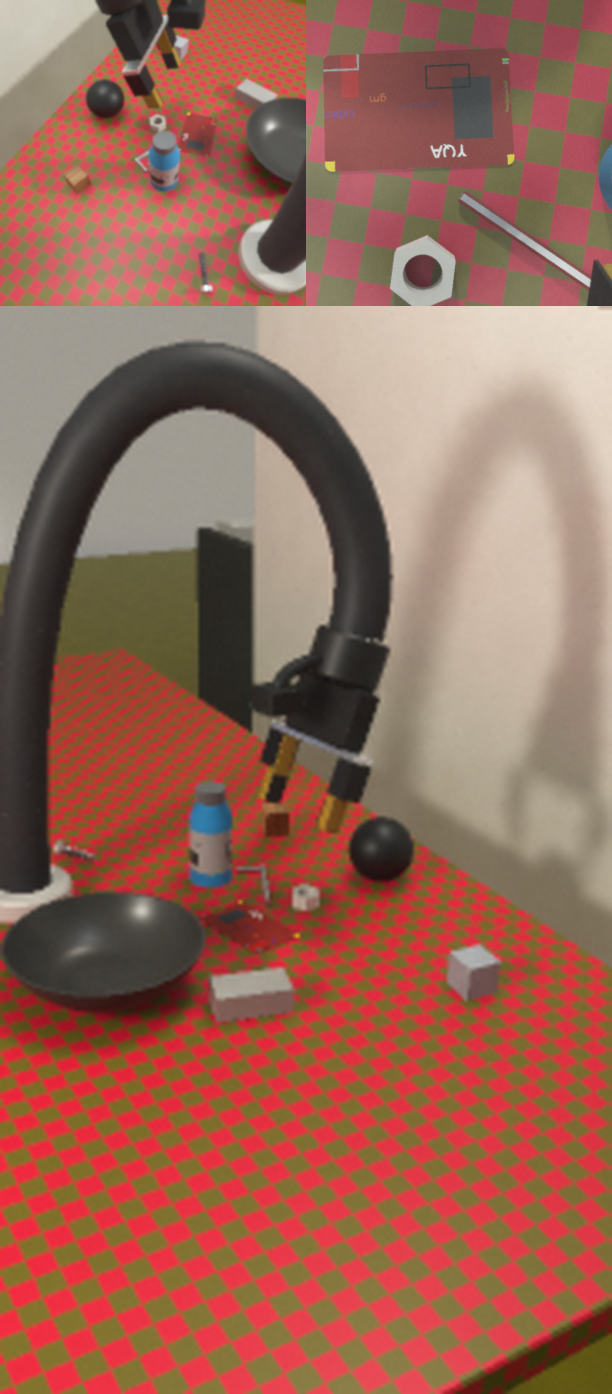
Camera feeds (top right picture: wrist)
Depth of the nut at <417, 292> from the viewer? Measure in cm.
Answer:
18.7
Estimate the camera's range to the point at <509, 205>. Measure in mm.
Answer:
203
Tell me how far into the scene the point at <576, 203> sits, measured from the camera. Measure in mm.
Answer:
205
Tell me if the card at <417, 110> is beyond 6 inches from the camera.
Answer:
yes
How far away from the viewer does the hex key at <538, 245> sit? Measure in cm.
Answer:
19.8
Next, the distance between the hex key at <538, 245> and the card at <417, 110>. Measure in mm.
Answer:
80
